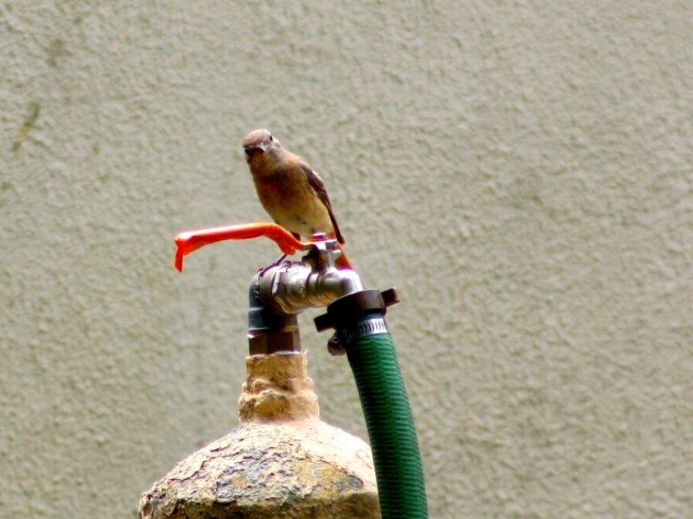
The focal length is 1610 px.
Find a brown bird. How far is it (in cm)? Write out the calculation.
Pixel: (291, 190)
Opposite edges: (248, 134), (351, 267)
Size in the image = sqrt((351 - 248)^2 + (267 - 134)^2) = 168 px
Real size ≈ 14.6 cm
Distance from the camera = focal length * real size / size in the image = 1610 * 14.6 / 168 = 139.9 cm
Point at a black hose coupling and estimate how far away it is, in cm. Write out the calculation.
Pixel: (356, 317)
Opposite edges: (318, 331), (396, 294)
Size in the image = sqrt((396 - 318)^2 + (331 - 294)^2) = 86 px
Real size ≈ 5.4 cm
Distance from the camera = focal length * real size / size in the image = 1610 * 5.4 / 86 = 101.1 cm
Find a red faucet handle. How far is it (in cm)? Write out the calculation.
Pixel: (234, 234)
Opposite edges: (176, 243), (305, 245)
Size in the image = sqrt((305 - 176)^2 + (245 - 243)^2) = 129 px
Real size ≈ 8.5 cm
Distance from the camera = focal length * real size / size in the image = 1610 * 8.5 / 129 = 106.1 cm
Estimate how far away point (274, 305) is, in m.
1.076
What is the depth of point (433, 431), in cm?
163.0
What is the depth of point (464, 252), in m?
1.657
